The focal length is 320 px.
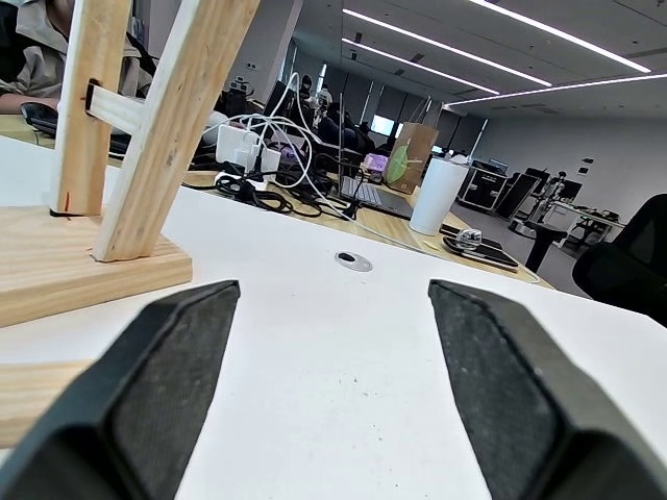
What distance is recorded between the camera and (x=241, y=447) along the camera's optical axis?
173 mm

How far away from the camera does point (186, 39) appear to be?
18.9cm

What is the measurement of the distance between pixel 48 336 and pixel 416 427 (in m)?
0.249

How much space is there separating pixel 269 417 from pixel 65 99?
0.312m

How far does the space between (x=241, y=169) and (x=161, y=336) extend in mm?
631

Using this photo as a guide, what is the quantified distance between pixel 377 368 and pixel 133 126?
267 millimetres

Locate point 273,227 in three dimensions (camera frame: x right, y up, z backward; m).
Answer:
(-0.092, 0.065, -0.488)

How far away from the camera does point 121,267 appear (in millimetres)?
245

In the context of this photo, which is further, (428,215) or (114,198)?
(428,215)

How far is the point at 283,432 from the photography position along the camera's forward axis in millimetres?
188

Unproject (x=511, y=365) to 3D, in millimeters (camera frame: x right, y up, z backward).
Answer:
(34, -18, -61)

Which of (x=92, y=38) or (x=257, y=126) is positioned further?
(x=257, y=126)

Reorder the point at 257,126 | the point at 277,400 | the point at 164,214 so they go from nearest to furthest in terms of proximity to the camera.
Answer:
1. the point at 277,400
2. the point at 164,214
3. the point at 257,126

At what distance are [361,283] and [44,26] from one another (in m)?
1.188

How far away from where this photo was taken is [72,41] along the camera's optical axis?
10.32 inches

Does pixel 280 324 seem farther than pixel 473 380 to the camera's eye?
Yes

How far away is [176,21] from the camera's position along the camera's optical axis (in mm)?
190

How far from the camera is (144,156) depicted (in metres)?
0.217

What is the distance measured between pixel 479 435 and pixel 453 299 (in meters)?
0.033

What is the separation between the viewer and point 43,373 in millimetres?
159

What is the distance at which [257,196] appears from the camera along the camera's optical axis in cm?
58.9

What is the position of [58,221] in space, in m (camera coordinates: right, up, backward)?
(-0.241, 0.042, -0.278)

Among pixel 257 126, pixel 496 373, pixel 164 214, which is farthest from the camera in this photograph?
pixel 257 126
